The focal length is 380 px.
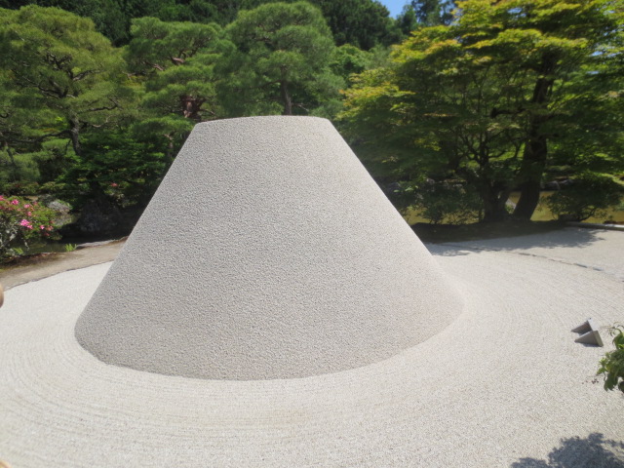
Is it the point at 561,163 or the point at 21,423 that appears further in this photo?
the point at 561,163

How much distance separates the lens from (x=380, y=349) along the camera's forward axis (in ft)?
11.5

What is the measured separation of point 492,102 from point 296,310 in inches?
338

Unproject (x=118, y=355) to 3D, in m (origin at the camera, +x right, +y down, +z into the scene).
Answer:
(-1.82, 1.14, 3.57)

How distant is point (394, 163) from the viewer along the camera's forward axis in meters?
10.1

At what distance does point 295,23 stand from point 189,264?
1409 centimetres

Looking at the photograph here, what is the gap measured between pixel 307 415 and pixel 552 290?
4.21m

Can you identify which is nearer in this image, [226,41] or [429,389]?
[429,389]

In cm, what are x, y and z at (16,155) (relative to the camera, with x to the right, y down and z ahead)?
(-1171, -311, 1504)

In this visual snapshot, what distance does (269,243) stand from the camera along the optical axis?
375 centimetres

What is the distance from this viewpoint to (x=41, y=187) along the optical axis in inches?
676

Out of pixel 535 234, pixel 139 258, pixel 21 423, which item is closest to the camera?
pixel 21 423

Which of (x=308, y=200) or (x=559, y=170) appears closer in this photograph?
(x=308, y=200)

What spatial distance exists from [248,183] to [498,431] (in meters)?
3.05

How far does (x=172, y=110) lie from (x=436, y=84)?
36.2 feet

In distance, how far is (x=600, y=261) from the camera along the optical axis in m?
6.56

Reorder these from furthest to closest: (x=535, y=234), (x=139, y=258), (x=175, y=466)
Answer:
(x=535, y=234), (x=139, y=258), (x=175, y=466)

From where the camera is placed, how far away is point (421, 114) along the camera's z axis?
8.80 metres

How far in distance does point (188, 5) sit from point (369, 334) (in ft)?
146

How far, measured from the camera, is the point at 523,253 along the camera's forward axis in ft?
24.5

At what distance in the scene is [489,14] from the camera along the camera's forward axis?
788 centimetres

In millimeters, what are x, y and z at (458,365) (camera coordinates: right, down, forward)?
(1297, 1159, 3359)

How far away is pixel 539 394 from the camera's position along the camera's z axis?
290cm
